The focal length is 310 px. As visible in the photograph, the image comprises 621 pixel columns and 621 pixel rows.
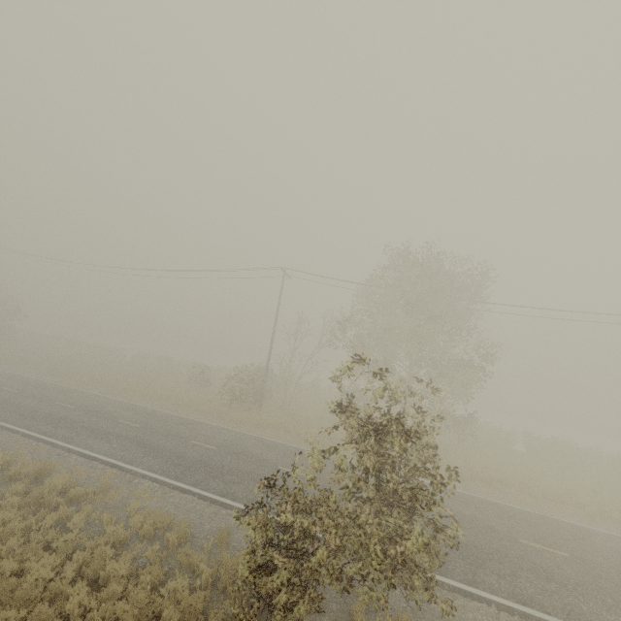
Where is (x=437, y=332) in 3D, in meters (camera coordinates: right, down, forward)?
(8.28, 1.43, 20.30)

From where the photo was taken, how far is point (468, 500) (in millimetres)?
14516

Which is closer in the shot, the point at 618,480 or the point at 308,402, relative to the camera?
the point at 618,480

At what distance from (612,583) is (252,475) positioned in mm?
12836

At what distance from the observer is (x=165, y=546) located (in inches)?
355

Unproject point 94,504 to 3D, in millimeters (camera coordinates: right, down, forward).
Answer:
(-7263, 6512, 10445)

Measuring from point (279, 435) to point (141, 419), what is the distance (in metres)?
8.40

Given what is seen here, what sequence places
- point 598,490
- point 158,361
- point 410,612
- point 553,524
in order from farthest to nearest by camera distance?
1. point 158,361
2. point 598,490
3. point 553,524
4. point 410,612

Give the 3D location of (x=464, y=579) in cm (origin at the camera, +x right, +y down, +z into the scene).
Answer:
(458, 802, 925)

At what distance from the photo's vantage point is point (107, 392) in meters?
24.3

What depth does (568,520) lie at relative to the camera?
47.2ft

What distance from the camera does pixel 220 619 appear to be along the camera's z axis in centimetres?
684

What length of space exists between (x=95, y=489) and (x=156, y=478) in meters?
2.13

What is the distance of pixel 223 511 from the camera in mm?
11047

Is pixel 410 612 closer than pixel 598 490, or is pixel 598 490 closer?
pixel 410 612

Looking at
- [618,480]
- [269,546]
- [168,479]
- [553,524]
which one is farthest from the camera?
[618,480]

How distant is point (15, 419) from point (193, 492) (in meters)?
11.5

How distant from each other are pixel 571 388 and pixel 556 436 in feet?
48.6

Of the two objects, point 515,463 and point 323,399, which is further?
point 323,399

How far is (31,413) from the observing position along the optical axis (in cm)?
1691

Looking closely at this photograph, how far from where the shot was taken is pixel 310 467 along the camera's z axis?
21.0 feet
